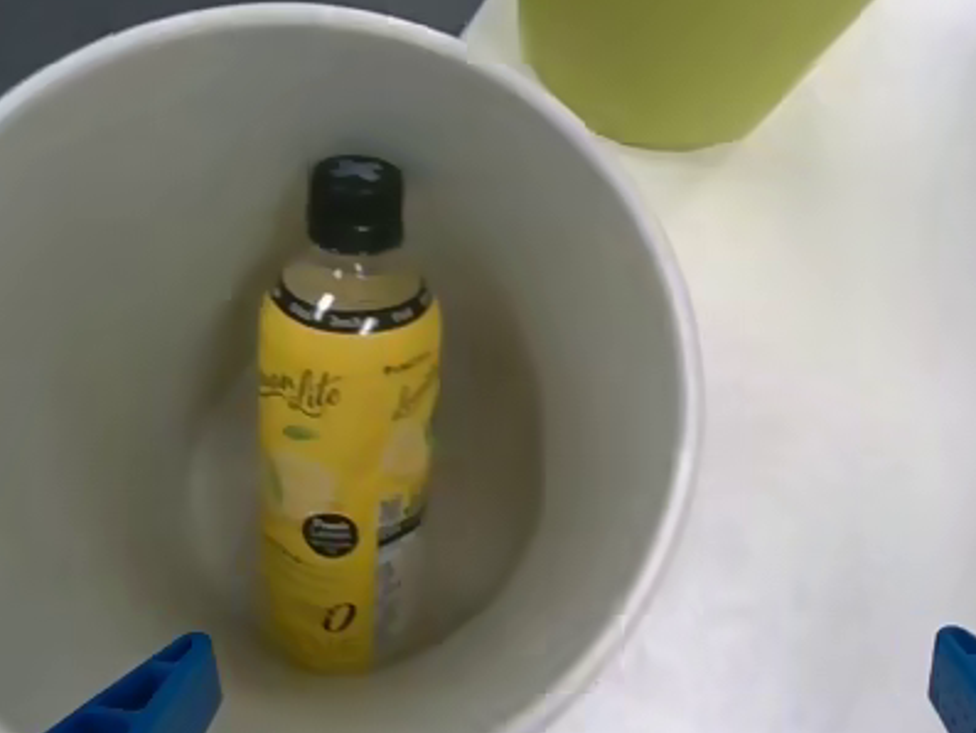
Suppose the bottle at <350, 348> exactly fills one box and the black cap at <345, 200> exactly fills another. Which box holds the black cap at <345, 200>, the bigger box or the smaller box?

the smaller box

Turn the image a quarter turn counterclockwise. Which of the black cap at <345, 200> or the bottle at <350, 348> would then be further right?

the bottle

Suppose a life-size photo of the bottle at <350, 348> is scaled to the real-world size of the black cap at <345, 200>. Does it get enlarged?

no

